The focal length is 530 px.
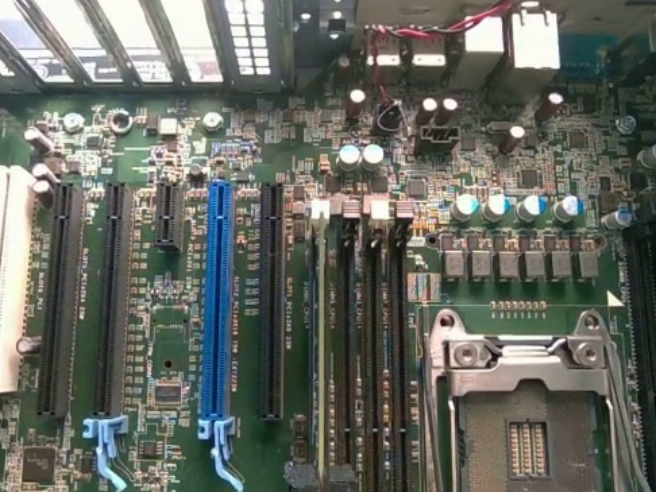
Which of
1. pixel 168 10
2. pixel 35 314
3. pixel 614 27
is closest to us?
pixel 168 10

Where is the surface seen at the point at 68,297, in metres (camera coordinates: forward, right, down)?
(0.198, -0.100, 0.020)

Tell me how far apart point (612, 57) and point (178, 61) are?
0.585 feet

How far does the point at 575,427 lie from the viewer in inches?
7.86

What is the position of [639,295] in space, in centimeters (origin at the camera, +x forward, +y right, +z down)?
(21.3, 12.2, 2.0)

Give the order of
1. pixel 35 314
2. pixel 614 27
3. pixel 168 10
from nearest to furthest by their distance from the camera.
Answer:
1. pixel 168 10
2. pixel 35 314
3. pixel 614 27

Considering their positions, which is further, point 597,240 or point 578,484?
point 597,240

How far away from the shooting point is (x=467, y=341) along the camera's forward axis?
203 mm

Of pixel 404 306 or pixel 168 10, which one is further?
pixel 404 306

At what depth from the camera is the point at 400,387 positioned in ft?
0.660

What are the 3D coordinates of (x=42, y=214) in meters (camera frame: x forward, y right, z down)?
(0.209, -0.116, -0.013)

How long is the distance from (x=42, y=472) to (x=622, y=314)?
0.760 ft

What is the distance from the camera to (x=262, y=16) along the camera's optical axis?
0.179 metres

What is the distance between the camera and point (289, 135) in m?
0.224

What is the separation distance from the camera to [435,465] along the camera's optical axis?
0.194m

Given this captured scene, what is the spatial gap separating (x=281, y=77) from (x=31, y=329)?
14.1 cm

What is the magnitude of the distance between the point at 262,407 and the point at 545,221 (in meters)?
0.134

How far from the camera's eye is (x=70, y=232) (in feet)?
0.664

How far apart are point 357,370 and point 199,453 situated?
2.65 inches

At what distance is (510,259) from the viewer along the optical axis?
21.1 cm

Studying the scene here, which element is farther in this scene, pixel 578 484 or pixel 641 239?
pixel 641 239

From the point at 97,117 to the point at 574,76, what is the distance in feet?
0.664

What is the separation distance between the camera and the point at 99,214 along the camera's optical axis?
21.2 centimetres
